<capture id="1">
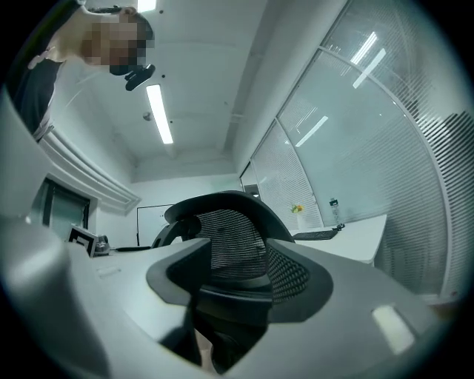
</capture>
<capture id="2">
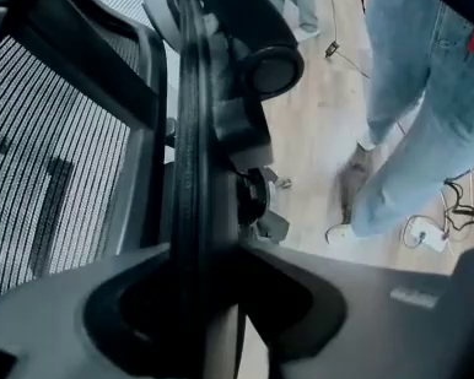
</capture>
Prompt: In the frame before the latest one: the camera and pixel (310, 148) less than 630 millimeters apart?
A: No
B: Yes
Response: A

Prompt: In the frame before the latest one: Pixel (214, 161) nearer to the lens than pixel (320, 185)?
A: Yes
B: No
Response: B

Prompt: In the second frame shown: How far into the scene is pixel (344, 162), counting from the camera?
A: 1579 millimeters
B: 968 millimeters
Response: B

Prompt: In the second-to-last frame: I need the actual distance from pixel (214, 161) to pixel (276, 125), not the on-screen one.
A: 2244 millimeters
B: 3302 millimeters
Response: A

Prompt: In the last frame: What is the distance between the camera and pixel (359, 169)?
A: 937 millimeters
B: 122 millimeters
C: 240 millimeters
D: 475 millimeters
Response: A

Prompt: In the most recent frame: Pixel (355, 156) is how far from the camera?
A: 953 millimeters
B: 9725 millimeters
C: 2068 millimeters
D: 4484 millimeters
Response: A

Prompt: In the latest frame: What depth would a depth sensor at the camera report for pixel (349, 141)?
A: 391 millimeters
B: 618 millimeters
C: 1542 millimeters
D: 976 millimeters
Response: D

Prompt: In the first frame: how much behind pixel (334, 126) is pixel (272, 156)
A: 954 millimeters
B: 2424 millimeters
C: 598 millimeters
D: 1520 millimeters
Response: A

